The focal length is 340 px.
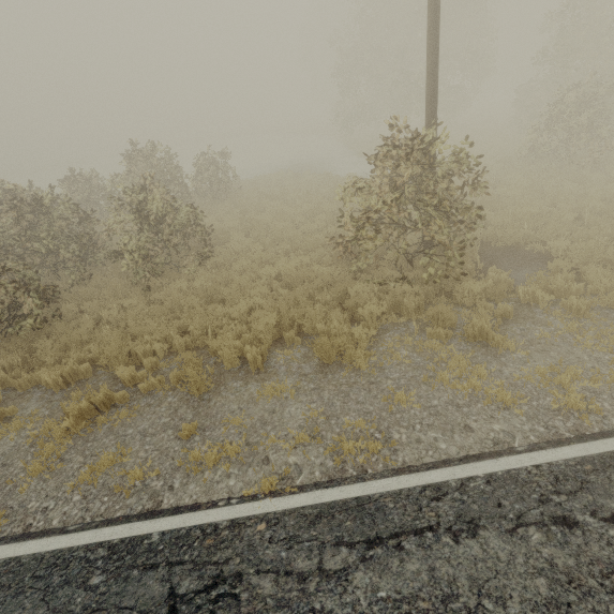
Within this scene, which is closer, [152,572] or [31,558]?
[152,572]

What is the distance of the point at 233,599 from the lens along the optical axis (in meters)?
3.46

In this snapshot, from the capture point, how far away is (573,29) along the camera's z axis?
17050 mm

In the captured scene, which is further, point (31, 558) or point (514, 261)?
point (514, 261)

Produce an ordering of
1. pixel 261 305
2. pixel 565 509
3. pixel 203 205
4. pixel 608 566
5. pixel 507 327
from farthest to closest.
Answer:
pixel 203 205
pixel 261 305
pixel 507 327
pixel 565 509
pixel 608 566

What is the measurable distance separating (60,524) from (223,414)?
2428 millimetres

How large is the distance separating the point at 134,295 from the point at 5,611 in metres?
7.11

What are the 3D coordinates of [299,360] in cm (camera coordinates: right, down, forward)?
(-14, 104, 670)

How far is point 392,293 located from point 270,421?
13.0ft

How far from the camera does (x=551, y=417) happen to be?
15.8 ft

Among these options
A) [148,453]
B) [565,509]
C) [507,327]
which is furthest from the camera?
[507,327]

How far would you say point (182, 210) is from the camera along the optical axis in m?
10.7

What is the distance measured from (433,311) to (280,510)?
4.45m

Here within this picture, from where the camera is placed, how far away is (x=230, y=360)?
6.75 m

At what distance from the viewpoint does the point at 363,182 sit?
8231 millimetres

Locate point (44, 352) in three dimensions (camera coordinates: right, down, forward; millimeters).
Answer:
(-6036, 1026, 8003)

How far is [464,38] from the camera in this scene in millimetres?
25688

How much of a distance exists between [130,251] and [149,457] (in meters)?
6.80

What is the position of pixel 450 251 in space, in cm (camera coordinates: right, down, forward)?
(309, -120, 730)

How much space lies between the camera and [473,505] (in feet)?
12.7

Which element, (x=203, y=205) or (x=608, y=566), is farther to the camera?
(x=203, y=205)

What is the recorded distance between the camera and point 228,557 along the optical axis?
3.80m

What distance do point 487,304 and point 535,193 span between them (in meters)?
7.87
